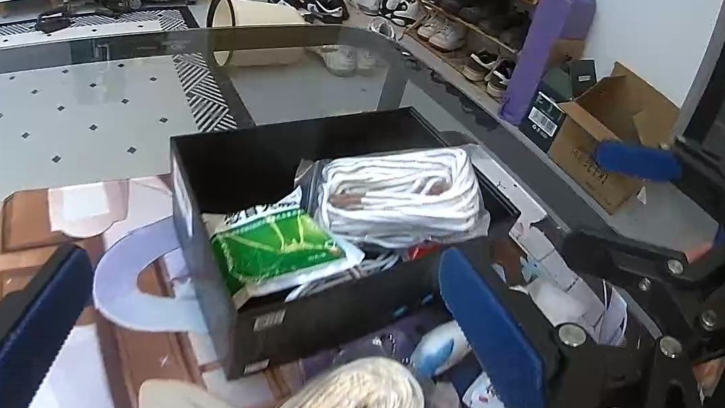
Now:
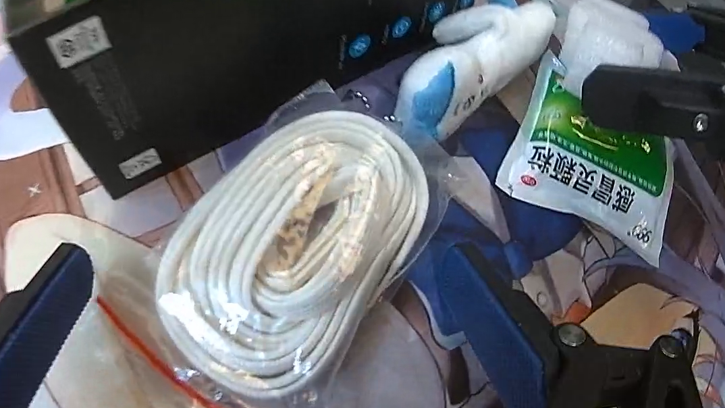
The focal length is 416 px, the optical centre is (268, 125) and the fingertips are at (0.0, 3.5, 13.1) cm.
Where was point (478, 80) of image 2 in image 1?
[466, 347]
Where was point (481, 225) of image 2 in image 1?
out of view
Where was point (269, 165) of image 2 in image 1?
[336, 387]
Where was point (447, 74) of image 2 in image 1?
[449, 346]
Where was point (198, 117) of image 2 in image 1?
[295, 343]
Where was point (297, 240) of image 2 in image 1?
out of view
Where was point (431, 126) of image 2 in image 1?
[432, 369]
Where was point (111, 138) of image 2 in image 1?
[255, 355]
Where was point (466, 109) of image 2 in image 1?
[454, 361]
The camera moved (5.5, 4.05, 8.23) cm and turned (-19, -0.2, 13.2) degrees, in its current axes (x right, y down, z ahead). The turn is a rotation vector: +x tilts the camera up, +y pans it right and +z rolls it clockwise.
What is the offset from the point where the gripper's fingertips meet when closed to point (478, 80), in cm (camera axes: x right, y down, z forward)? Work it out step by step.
Same point in image 1: (466, 347)
Lens distortion: too large to triangulate
Depth ≈ 12.0 cm
Right of the camera ≈ 6.7 cm
Down from the camera ≈ -1.5 cm
Offset = (right, down, depth) - fingertips = (6.7, -1.5, 12.0) - (0.0, 3.5, 13.1) = (6.7, -5.0, -1.1) cm
Is that point where the fingertips would close? no
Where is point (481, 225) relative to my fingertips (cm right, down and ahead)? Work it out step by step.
Same point in image 1: out of view, so can't triangulate
Depth ≈ 11.9 cm
Right of the camera ≈ 6.9 cm
Down from the camera ≈ 3.2 cm
Offset = (right, down, depth) - fingertips = (6.9, 3.2, 11.9) - (0.0, 3.5, 13.1) = (6.9, -0.3, -1.2) cm
Is that point where the fingertips would close? no
